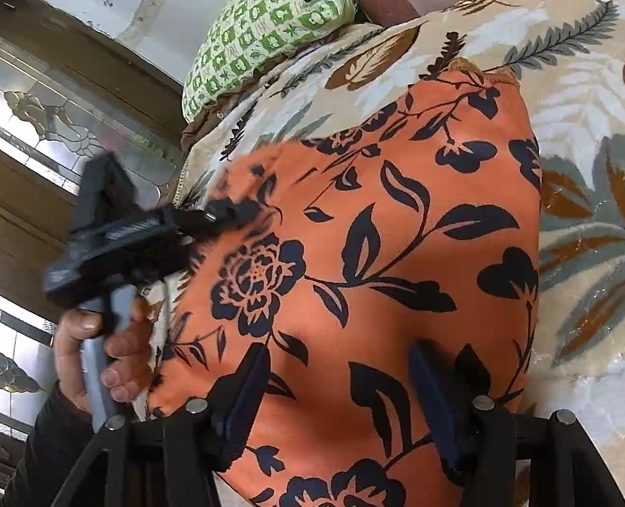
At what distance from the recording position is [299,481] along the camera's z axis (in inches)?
4.02

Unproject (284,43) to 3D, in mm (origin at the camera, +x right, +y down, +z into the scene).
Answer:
(-57, -371, 427)

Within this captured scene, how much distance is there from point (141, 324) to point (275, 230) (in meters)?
0.127

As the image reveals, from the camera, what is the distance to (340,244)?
0.146m

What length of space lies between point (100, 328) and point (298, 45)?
504mm

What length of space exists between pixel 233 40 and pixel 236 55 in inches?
1.40

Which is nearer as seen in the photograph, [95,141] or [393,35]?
[393,35]

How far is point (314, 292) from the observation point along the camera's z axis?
14.2 centimetres

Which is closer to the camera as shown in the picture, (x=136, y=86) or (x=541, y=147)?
(x=541, y=147)

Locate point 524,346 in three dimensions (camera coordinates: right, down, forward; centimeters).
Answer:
(7.6, 3.3, 8.4)

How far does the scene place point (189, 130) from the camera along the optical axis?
0.620 m

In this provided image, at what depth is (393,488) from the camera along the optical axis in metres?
0.082

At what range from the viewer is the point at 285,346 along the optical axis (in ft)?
0.454

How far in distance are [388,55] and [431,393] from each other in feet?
1.258

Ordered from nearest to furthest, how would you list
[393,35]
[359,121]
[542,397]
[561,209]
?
[542,397], [561,209], [359,121], [393,35]

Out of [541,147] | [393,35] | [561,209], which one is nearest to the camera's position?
[561,209]

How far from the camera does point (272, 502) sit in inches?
4.09

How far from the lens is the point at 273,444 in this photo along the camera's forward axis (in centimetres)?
11.6

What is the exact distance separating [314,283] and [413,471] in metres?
0.096

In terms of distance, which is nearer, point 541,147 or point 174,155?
point 541,147

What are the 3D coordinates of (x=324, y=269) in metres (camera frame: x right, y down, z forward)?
(0.006, 0.008, 0.144)

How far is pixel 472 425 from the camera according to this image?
6.2cm

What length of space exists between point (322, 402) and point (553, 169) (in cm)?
17.8
